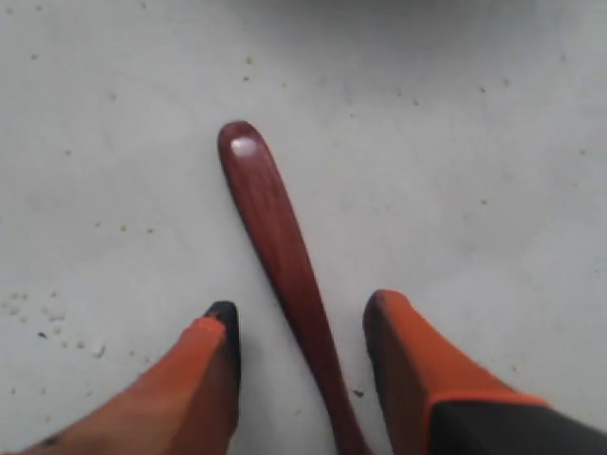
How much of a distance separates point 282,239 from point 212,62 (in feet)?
0.17

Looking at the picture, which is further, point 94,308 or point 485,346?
point 485,346

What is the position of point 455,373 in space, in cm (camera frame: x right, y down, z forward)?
(2.6, 2.8, 8.0)

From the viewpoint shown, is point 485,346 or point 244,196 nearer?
point 244,196

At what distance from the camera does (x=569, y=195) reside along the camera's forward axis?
0.15m

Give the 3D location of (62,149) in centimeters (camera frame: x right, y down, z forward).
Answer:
(-6.6, -1.6, 13.1)

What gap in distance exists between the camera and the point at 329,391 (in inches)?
5.45

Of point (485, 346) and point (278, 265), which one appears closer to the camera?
point (278, 265)

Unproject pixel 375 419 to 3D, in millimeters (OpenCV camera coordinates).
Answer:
(23, 66, 146)

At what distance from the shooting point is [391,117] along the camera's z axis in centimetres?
14.0

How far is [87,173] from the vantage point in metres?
0.13

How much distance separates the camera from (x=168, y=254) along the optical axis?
5.35 inches

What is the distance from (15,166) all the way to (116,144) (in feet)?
0.09

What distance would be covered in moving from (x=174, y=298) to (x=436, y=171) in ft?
0.29

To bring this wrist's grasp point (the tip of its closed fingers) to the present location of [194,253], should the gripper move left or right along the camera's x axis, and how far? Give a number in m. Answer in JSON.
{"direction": "left", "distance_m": 0.033}

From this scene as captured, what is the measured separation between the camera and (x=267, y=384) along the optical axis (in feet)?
0.47

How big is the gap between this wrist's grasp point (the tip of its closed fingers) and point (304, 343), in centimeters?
1.6

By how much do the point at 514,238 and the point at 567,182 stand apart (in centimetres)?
2.4

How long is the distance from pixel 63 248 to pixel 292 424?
8.6 centimetres

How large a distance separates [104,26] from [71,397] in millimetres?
105

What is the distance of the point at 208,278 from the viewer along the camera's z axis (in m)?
0.14

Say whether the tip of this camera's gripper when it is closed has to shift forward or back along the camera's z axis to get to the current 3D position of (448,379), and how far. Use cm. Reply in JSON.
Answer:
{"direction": "back", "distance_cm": 4.2}

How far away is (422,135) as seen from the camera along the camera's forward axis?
0.14 m

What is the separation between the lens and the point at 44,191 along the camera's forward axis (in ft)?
0.43

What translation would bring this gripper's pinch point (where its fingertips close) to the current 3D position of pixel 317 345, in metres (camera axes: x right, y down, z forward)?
(0.003, 0.006, 0.015)
